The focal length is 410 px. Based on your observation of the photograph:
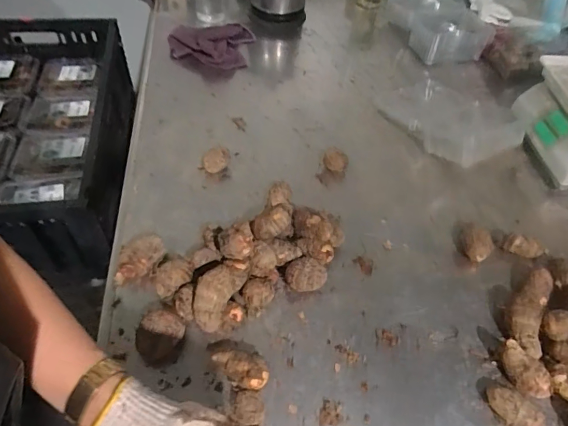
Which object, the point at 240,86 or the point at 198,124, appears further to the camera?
the point at 240,86

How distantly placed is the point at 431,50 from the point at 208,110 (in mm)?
571

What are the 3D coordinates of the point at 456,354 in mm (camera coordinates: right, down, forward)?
(234, 192, 561)

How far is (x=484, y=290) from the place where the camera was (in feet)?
2.065

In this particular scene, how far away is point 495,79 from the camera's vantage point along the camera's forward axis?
0.996 m

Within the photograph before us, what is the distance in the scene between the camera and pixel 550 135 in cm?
81.9

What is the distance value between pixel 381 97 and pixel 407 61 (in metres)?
0.224

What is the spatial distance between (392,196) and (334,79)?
361 millimetres

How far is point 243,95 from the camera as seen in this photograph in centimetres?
90.6

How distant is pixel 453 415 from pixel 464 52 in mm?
834

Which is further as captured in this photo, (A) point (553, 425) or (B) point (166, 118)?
(B) point (166, 118)

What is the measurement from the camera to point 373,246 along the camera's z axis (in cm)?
66.8

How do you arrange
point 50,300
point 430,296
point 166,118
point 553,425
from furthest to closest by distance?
point 166,118 → point 430,296 → point 553,425 → point 50,300

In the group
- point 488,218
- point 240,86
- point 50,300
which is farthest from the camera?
point 240,86

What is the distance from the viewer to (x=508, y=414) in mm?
495

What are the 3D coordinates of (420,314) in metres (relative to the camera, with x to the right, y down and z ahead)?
(0.196, 0.146, 0.595)

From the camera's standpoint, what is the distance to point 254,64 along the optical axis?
990 mm

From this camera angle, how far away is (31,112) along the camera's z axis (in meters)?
0.898

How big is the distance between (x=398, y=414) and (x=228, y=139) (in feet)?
1.802

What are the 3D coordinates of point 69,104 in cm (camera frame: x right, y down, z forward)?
(-46.9, -23.7, 90.4)

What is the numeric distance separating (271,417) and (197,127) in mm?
548

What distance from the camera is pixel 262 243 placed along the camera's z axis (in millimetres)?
587

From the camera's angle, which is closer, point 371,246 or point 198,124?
point 371,246
